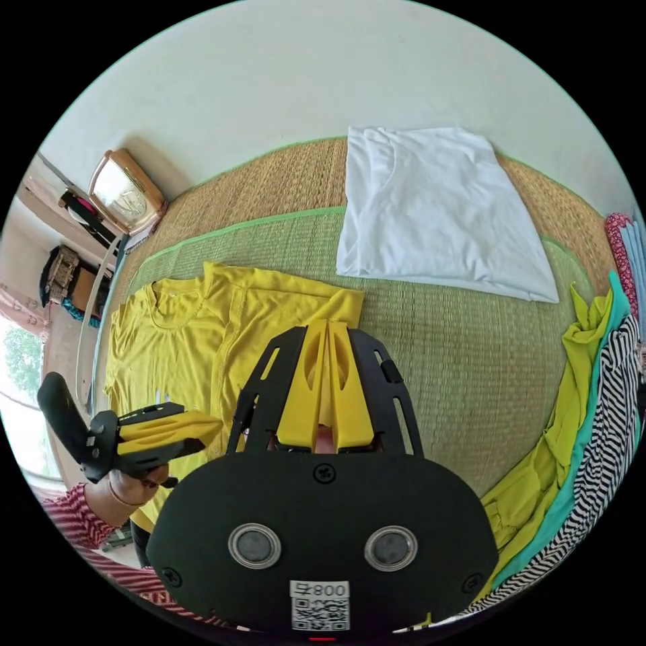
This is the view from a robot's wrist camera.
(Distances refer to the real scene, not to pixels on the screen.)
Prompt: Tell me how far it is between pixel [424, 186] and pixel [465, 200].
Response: 6.5 centimetres

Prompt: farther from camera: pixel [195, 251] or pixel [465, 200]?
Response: Pixel [195, 251]

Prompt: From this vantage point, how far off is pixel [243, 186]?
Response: 35.9 centimetres

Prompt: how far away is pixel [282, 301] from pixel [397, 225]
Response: 17.4 centimetres

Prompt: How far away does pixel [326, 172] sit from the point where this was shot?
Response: 29.5 centimetres

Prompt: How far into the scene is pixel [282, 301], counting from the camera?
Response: 24.7 centimetres

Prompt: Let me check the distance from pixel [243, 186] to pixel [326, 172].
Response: 21.5 centimetres

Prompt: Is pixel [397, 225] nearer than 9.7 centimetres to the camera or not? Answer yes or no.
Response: No

